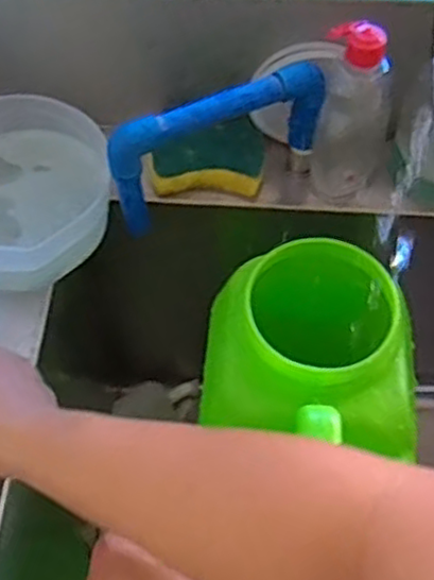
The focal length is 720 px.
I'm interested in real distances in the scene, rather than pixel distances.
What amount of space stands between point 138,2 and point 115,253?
34.2cm

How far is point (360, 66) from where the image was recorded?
1.742 feet

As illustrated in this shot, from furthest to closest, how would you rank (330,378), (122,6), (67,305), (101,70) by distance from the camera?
(67,305)
(101,70)
(122,6)
(330,378)

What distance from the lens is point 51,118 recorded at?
60.7 cm

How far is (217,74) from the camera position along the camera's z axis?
24.39 inches

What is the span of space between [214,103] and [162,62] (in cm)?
10.7

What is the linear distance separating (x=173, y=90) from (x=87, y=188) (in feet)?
0.406

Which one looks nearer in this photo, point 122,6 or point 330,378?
point 330,378

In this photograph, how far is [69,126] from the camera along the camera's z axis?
604mm

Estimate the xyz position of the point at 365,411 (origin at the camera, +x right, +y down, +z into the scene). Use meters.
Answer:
(0.108, 0.089, 0.528)

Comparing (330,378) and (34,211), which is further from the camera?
(34,211)

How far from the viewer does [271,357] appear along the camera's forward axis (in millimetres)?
521

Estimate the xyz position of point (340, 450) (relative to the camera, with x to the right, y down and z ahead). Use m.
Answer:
(0.053, 0.069, 0.313)

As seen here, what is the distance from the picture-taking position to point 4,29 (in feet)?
1.945

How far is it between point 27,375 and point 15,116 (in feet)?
0.831

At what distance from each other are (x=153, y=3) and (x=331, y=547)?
0.437 meters

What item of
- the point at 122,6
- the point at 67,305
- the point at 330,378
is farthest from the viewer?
the point at 67,305

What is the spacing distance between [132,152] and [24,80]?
172 mm

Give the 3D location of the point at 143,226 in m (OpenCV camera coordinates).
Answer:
(-0.060, -0.052, 0.597)

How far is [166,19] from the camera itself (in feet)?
1.884

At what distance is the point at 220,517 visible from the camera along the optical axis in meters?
0.318

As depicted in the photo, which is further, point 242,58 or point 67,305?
point 67,305
